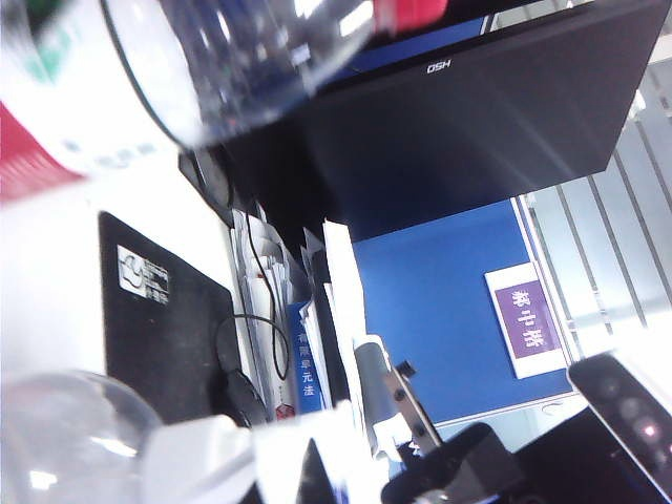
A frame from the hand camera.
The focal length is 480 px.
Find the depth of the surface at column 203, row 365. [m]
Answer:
0.441 m
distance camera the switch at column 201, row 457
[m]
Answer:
0.131 m
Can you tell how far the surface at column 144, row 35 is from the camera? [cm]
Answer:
13.7 cm
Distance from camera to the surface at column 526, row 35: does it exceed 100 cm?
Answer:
No
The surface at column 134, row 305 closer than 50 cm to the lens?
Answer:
Yes
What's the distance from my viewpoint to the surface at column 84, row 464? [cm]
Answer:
12.7 cm
